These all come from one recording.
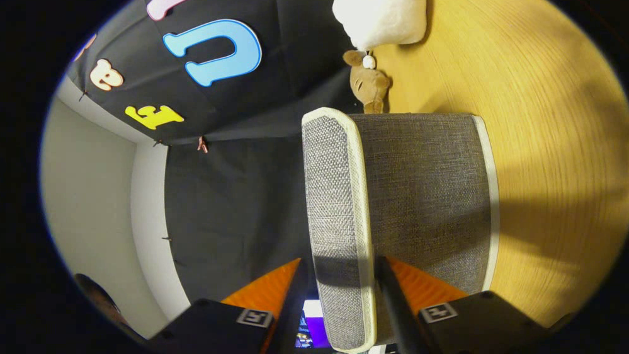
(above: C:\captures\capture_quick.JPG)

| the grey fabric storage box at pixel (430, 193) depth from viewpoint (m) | 0.14 |
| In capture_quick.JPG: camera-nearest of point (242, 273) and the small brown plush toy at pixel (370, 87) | small brown plush toy at pixel (370, 87) |
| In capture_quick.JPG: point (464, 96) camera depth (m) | 0.16 |
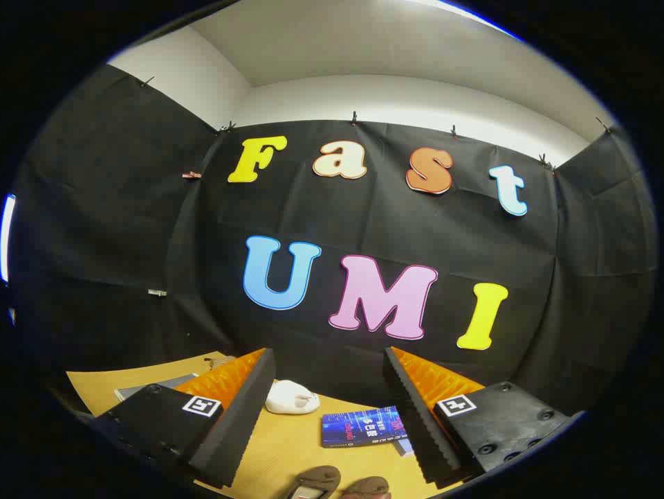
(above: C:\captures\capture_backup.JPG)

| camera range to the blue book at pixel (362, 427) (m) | 0.42 |
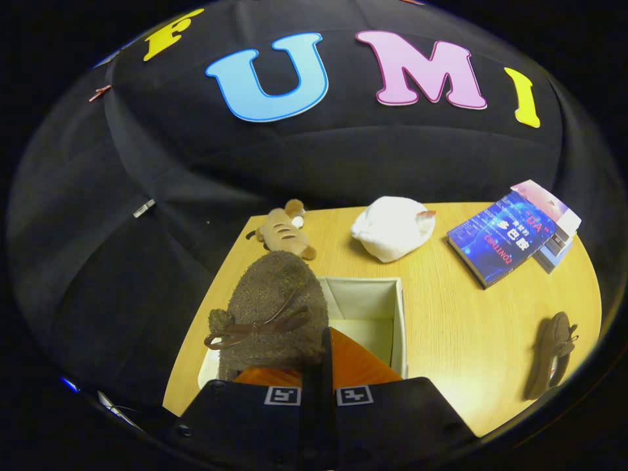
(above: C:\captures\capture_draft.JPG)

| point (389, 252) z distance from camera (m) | 0.40 |
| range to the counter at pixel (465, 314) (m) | 0.30 |
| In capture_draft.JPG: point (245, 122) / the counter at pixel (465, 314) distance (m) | 0.74 |
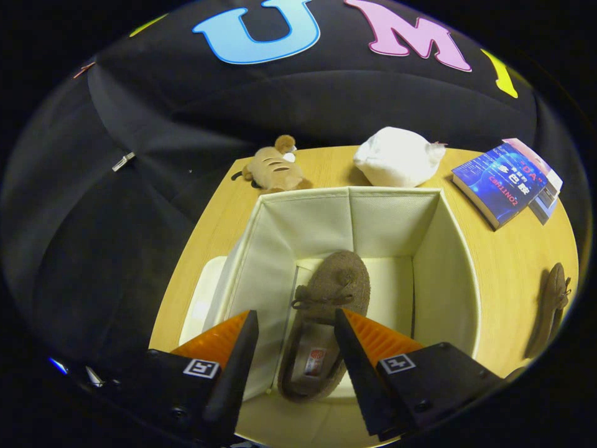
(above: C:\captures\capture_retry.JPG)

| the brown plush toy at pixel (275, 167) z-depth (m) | 0.41 |
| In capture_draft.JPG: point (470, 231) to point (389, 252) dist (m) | 0.20 |
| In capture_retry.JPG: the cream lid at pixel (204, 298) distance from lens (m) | 0.30 |
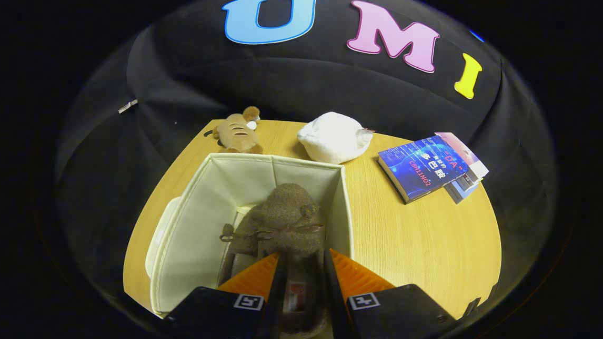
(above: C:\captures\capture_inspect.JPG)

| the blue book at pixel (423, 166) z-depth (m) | 0.37 |
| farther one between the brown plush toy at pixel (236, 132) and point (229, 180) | brown plush toy at pixel (236, 132) |
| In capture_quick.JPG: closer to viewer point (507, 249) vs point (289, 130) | point (507, 249) |
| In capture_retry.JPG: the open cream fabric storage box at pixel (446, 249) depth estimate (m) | 0.15 |
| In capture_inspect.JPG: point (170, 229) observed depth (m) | 0.13 |
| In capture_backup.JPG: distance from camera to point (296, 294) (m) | 0.84 |
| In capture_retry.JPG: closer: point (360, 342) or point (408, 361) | point (408, 361) |
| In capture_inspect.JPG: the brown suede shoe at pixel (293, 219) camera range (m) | 0.17 |
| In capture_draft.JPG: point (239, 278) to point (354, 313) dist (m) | 0.31 |
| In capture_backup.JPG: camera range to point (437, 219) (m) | 0.80 |
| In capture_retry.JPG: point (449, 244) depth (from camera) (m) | 0.14 |
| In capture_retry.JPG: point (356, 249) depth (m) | 0.26 |
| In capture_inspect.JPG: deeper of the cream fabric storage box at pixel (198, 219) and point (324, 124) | point (324, 124) |
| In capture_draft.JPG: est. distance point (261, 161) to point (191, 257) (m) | 0.52 |
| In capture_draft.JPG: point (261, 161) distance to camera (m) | 0.60 |
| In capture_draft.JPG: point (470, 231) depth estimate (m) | 0.39 |
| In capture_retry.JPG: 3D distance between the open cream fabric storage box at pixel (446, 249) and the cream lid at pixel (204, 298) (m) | 0.35 |
